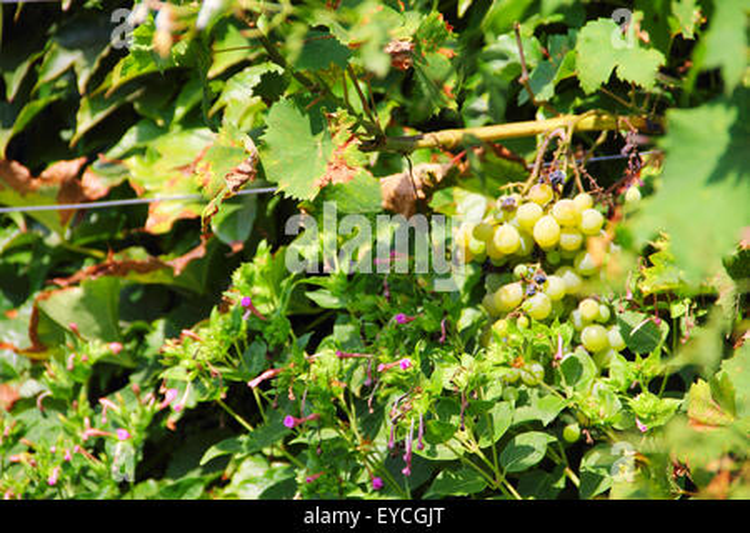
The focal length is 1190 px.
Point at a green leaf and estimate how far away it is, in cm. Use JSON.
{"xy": [614, 55], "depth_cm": 82.6}
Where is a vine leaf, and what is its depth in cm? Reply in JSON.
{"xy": [309, 149], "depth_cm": 76.0}
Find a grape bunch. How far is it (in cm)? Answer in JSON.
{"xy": [544, 264], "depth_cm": 84.5}
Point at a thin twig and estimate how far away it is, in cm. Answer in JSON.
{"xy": [525, 74], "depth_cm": 84.7}
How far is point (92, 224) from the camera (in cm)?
112.1
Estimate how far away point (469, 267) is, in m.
0.891
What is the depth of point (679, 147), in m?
0.556
